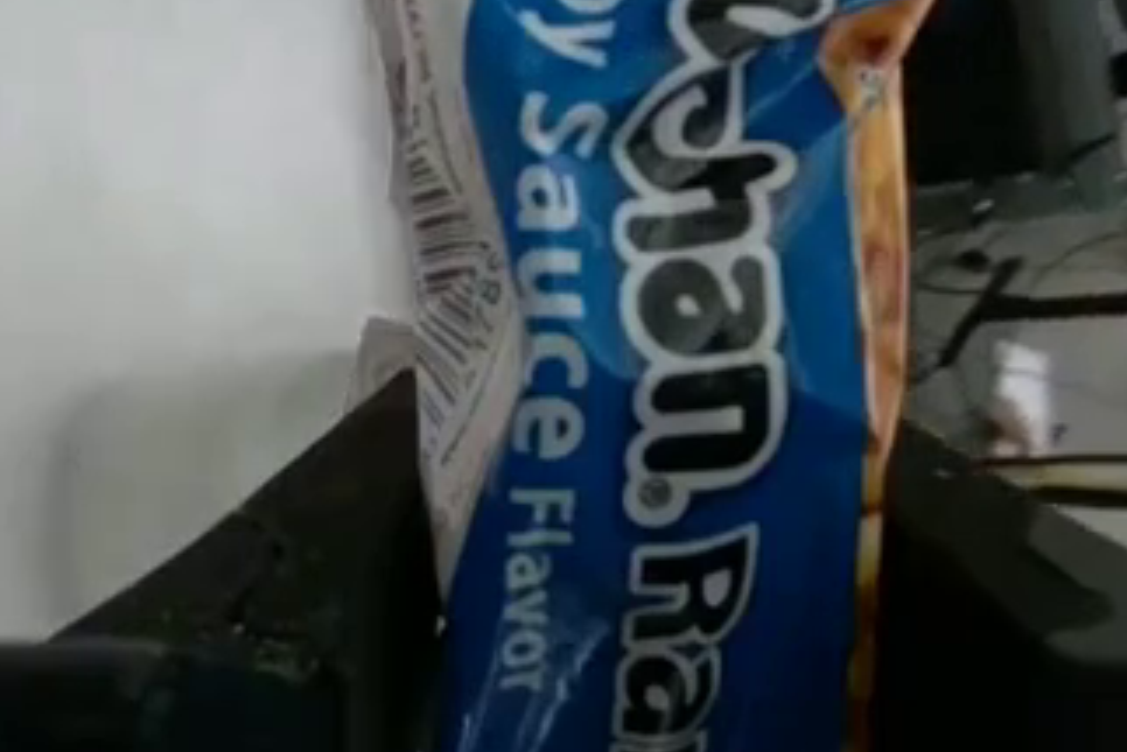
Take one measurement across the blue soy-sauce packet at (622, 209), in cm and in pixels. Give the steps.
Physical size ≈ 3.2 cm
Edges: (400, 209), (901, 209)
Size in pixels = 901 - 400 = 501 px
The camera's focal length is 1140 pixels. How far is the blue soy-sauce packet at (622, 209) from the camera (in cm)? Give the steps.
Depth = focal length * physical size / size in pixels = 1140 * 3.2 / 501 = 7.3 cm
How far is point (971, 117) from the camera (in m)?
2.021
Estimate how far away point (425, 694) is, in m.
0.085
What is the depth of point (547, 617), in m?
0.067
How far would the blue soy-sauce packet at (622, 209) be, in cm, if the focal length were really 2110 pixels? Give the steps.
Depth = focal length * physical size / size in pixels = 2110 * 3.2 / 501 = 13.5 cm
